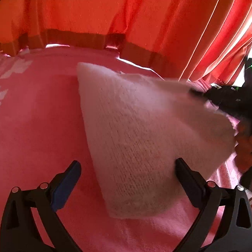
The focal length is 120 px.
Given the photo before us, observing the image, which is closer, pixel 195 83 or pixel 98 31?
pixel 98 31

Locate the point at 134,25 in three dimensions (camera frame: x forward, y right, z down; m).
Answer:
(0.288, 0.028, -0.326)

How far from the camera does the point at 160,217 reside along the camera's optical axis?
12.8 cm

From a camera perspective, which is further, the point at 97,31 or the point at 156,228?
the point at 97,31

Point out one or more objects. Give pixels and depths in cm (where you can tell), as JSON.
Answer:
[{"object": "pink bed cover", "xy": [30, 126], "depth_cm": 14.2}, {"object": "orange curtain", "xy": [146, 25]}, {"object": "white knit cloth", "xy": [146, 135]}]

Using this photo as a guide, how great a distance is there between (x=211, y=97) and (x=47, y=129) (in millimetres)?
285

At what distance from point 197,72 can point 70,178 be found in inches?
26.60

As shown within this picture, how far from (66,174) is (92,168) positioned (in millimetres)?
69

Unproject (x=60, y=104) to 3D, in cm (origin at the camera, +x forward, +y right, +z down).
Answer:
(18.6, -11.5, -3.8)

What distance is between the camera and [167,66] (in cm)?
37.8

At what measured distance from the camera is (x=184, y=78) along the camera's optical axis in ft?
1.444

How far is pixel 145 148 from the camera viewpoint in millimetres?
113

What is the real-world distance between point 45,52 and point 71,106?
0.279m

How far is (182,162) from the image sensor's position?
0.334ft

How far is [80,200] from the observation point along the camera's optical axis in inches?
4.58

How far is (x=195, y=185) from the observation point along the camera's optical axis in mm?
68

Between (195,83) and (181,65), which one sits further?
(195,83)

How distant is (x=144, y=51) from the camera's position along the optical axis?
14.37 inches
